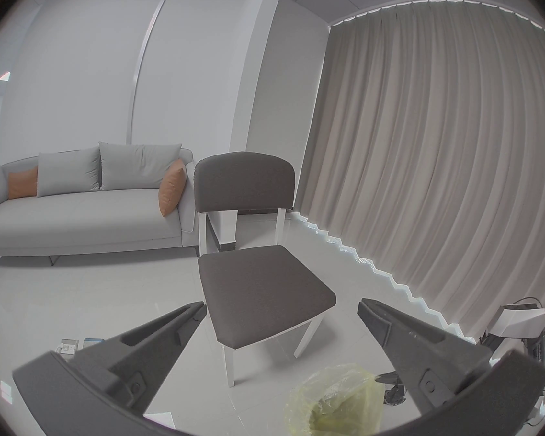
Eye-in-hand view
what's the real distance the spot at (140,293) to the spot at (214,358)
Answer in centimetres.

58.0 centimetres

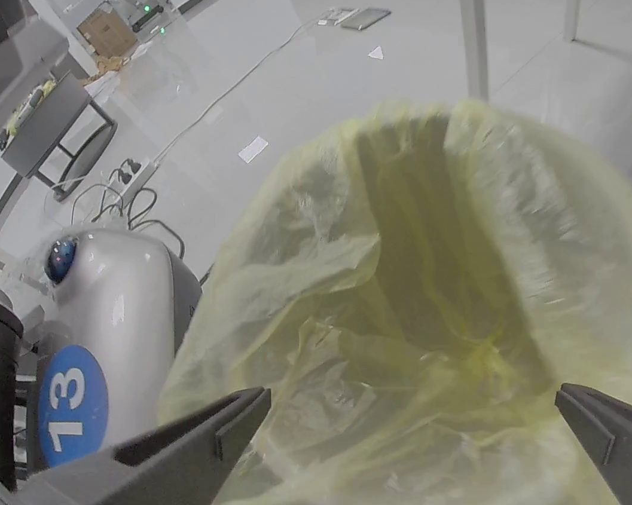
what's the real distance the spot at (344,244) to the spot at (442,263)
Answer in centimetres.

11.1 centimetres

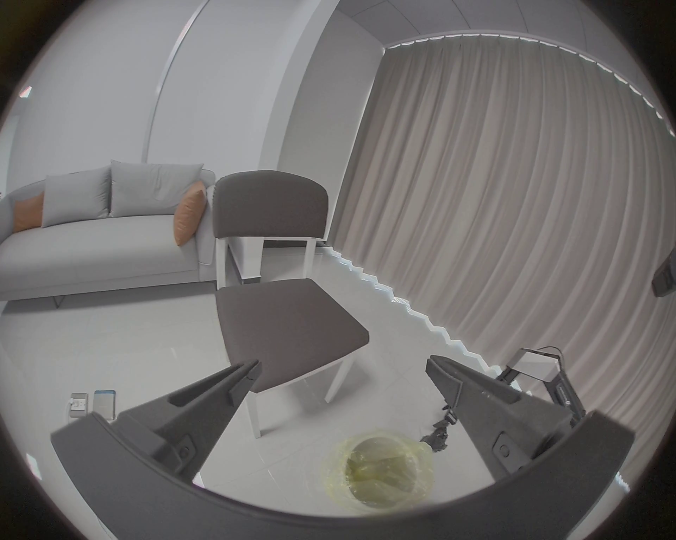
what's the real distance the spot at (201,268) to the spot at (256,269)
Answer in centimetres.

37.6 centimetres

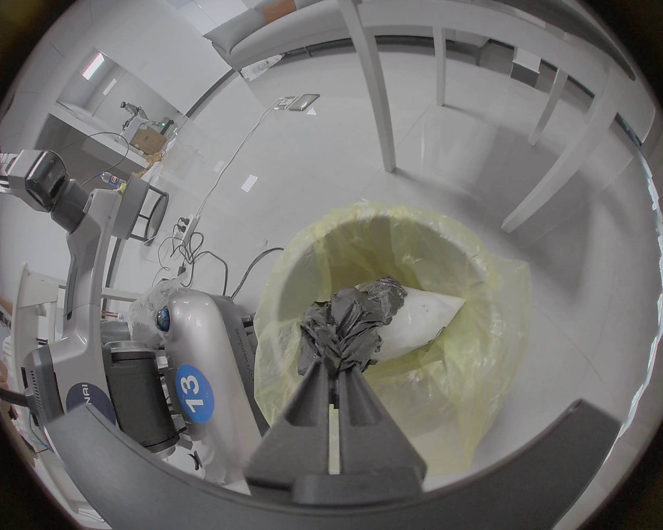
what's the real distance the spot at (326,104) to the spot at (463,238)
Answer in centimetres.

84.3 centimetres

